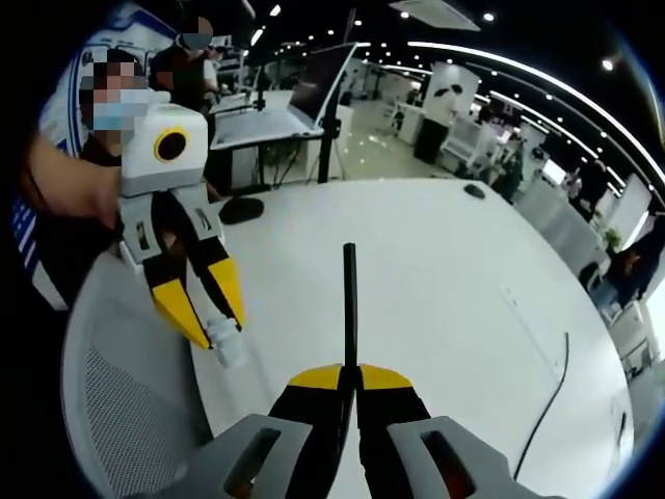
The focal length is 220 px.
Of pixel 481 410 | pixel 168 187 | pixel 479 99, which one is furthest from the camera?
pixel 479 99

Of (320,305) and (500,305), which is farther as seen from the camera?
(500,305)

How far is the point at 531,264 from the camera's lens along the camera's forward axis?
50.5 centimetres

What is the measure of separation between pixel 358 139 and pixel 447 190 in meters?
3.169

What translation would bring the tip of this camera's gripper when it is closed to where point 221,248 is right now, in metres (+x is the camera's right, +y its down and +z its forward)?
(-0.092, -0.068, 0.019)

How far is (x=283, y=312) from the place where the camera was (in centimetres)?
30.5

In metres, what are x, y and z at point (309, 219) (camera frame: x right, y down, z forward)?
(-0.070, -0.080, 0.457)

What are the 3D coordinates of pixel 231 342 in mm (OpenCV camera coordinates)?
(-67, 52, 115)

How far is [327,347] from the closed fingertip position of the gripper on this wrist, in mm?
167

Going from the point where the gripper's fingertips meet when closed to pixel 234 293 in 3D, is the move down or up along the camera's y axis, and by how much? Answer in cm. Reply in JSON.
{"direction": "up", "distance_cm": 3.8}

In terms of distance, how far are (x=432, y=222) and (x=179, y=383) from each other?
61.9cm

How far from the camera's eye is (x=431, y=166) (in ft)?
9.925

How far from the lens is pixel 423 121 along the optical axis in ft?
9.291

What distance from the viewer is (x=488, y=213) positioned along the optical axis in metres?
0.661

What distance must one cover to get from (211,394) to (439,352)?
32.8 cm

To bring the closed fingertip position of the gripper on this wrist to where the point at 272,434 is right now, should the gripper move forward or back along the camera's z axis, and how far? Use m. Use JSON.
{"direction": "back", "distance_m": 0.078}

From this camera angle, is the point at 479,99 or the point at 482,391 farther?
the point at 479,99

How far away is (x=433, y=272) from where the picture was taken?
1.342 feet

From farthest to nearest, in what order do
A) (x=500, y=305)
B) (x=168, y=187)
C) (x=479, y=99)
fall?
(x=479, y=99)
(x=500, y=305)
(x=168, y=187)

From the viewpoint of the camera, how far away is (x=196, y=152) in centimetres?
13.0

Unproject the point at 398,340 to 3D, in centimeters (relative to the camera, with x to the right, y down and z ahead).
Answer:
(8.3, 12.2, 30.1)

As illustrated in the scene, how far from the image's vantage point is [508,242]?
0.558 meters

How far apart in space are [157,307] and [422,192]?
27.51 inches

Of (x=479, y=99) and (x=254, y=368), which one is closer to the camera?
(x=254, y=368)

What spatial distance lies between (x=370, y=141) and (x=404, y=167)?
1019mm

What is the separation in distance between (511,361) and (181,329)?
47.6cm

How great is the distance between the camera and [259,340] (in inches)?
10.57
